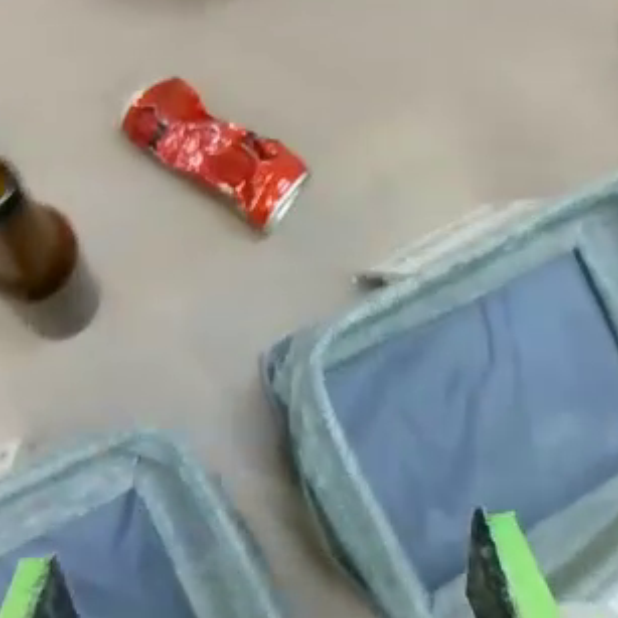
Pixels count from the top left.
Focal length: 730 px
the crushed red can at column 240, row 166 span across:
0.044 meters.
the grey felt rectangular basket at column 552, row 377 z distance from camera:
0.480 meters.
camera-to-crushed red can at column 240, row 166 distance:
0.448 meters.
